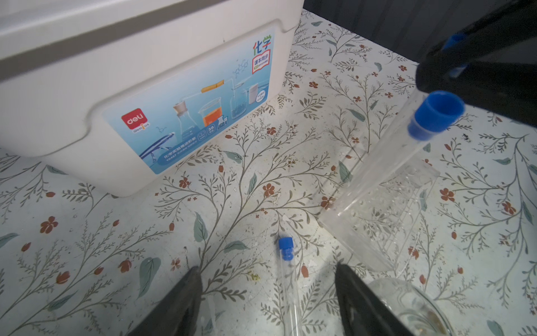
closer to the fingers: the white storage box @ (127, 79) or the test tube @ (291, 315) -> the test tube
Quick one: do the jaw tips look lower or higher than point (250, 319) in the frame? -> higher
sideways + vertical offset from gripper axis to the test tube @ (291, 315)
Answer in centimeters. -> 2.3 cm right, then 11.1 cm down
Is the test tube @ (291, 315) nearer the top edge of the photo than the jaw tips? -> no
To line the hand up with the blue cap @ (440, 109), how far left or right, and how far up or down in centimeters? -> 8.2 cm right, then 7.1 cm up
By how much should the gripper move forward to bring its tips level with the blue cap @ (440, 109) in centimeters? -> 2.9 cm
